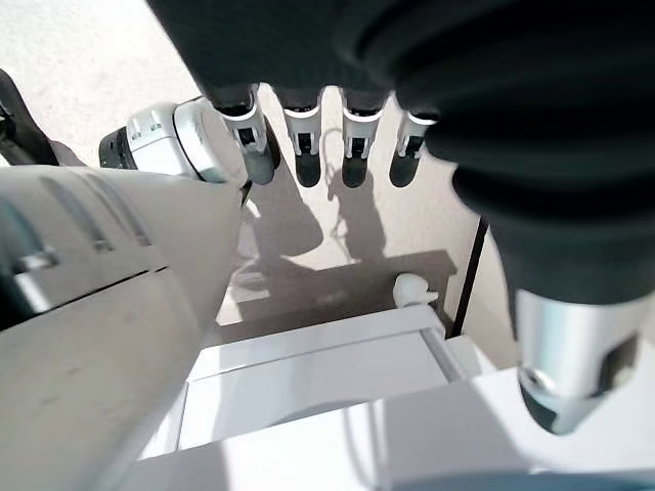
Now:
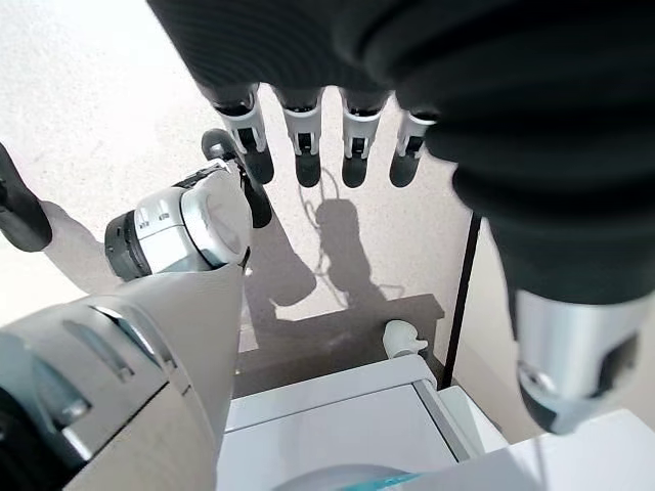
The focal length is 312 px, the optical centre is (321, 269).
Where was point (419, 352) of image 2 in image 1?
[429, 303]
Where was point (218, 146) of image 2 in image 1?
hidden
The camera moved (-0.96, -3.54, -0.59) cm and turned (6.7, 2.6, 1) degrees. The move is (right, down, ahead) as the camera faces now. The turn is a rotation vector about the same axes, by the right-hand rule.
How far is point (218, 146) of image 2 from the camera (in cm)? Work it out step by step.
In image 1: hidden, so can't triangulate
Depth ≈ 53.1 cm
